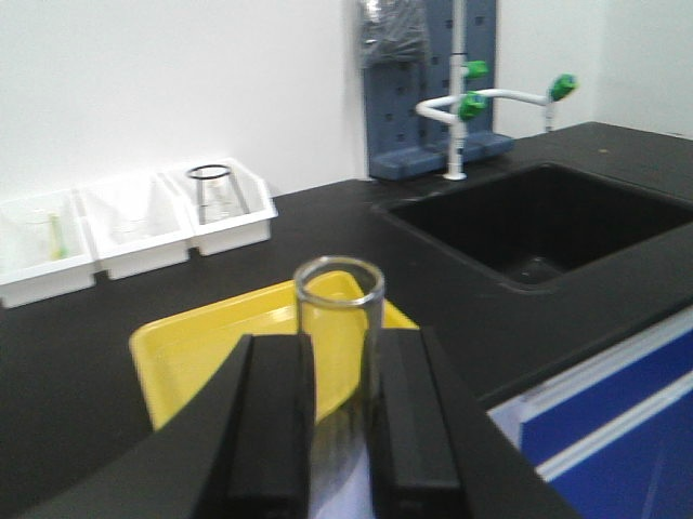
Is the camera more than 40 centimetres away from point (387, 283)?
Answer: Yes.
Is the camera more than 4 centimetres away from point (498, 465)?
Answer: Yes.
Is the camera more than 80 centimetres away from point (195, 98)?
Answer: Yes.
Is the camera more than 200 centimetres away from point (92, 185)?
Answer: No.
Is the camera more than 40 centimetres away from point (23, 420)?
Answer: Yes.
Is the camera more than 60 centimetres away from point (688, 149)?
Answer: Yes.
